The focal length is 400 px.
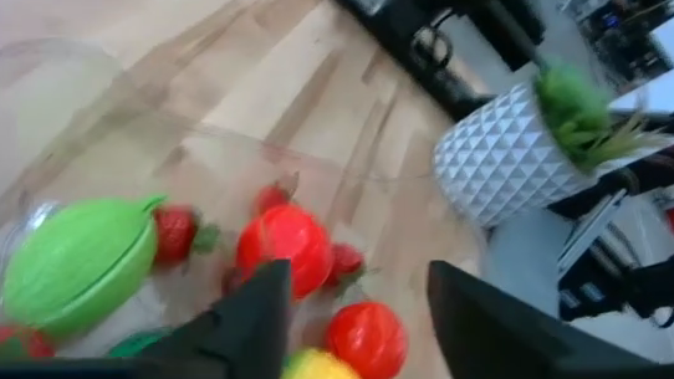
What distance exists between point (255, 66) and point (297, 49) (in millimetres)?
68

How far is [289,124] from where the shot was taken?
35.1 cm

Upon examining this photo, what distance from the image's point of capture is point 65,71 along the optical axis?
244 mm

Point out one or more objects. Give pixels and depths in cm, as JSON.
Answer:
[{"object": "green fruit", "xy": [78, 264], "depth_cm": 16.5}]

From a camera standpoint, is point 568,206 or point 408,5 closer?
point 408,5

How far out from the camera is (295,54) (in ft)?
1.318

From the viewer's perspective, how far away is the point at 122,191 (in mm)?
234

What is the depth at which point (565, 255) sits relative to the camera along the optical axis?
0.543 metres

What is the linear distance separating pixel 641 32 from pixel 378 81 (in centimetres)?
528.5

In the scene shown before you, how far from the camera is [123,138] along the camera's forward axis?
0.817ft

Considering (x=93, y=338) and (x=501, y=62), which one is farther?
(x=501, y=62)

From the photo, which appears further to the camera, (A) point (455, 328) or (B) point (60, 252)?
(B) point (60, 252)

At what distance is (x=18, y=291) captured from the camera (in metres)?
0.150

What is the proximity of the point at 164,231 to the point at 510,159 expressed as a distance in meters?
0.329

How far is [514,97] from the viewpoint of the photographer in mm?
410

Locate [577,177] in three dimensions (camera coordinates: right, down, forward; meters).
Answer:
(0.229, -0.012, 0.389)

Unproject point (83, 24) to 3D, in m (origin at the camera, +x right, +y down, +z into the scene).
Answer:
(-0.170, -0.111, 0.267)

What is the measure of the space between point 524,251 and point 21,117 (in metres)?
0.496
